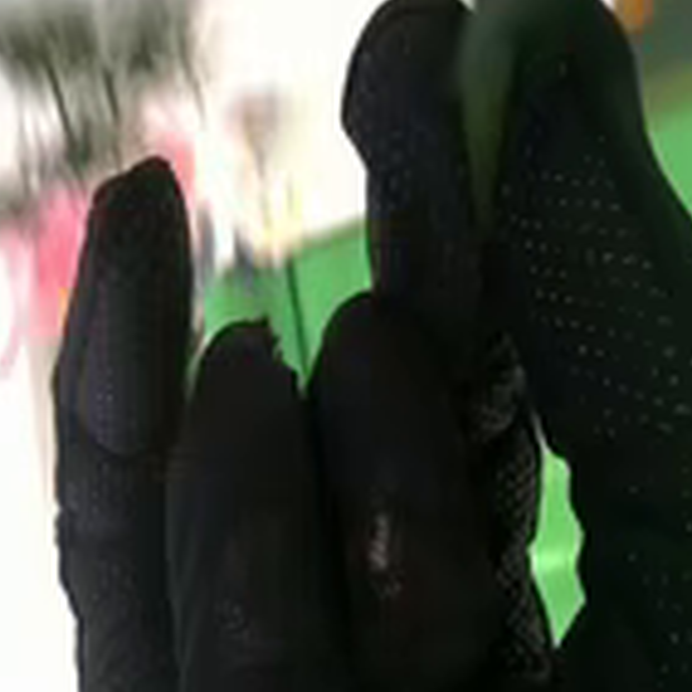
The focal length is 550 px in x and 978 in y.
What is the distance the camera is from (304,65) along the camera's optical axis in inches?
7.69

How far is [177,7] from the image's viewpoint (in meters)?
0.15

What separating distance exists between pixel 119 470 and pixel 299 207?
0.793 ft

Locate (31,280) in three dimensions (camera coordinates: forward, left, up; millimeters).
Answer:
(254, 147, 17)

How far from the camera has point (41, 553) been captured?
8.991ft

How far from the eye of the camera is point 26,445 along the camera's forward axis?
2.73 m

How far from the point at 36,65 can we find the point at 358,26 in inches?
3.81

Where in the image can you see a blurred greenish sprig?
(489,85)

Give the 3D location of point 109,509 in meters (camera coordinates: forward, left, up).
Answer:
(0.086, 0.037, -0.015)

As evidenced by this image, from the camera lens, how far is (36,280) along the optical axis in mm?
254

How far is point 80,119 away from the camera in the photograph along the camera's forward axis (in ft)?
0.52

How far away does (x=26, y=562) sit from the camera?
106.57 inches

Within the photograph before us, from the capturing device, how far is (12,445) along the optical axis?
268.8 cm
